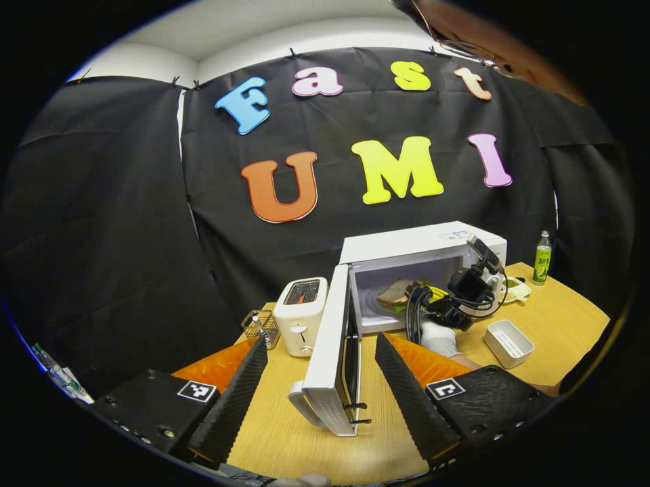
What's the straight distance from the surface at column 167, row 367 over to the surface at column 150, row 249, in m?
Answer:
0.522 m or so.
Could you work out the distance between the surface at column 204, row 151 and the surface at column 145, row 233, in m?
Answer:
Straight line: 0.445 m.
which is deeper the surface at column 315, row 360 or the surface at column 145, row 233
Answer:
It would be the surface at column 145, row 233.
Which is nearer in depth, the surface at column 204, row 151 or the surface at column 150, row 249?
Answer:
Going with the surface at column 150, row 249.
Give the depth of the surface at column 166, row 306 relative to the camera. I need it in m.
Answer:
It's roughly 0.606 m from the lens.
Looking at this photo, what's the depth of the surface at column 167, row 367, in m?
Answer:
Close to 0.526 m.
